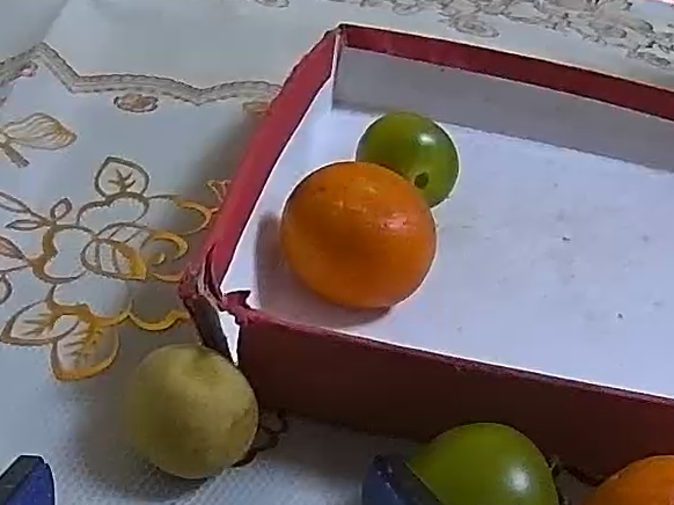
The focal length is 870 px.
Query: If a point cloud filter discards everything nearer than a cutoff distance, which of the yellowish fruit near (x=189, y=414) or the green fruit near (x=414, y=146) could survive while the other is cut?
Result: the green fruit
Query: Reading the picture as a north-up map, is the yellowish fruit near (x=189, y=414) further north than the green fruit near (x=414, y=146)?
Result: no
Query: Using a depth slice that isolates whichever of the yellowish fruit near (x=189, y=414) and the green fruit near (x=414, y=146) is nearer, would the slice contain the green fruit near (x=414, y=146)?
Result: no
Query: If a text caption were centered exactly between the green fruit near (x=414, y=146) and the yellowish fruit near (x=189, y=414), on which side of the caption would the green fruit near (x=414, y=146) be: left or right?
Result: right
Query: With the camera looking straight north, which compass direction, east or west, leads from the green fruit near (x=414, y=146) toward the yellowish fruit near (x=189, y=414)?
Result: west
